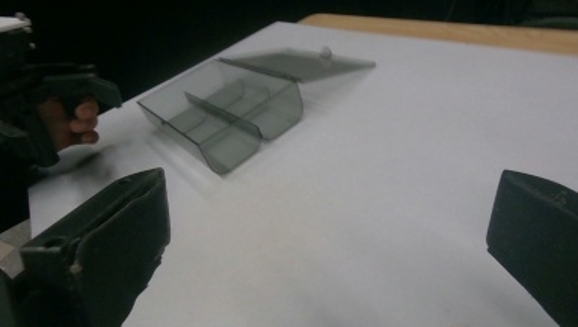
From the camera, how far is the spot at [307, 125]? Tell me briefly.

Somewhere near 34.8 cm.

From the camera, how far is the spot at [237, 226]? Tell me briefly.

Somewhere near 26.7 cm.

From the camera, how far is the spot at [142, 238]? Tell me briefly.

Somewhere near 7.4 cm.

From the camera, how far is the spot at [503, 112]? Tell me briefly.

Somewhere near 28.2 cm.

